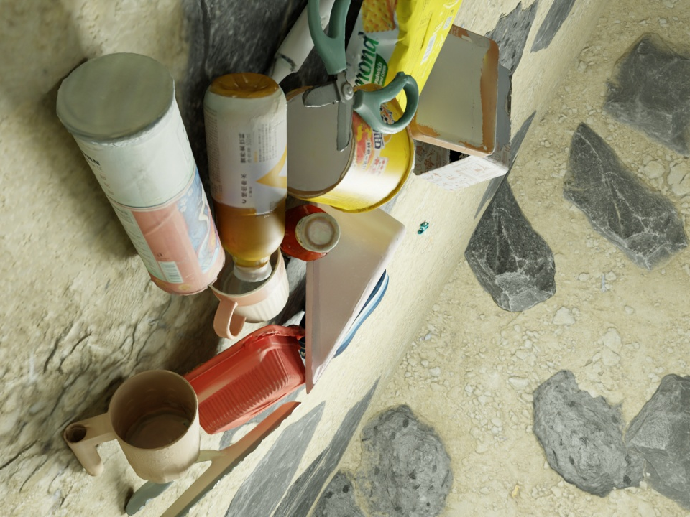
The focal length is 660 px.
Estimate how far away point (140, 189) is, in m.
0.455
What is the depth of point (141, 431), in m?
0.622
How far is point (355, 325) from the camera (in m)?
1.042
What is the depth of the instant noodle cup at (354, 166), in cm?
68.1
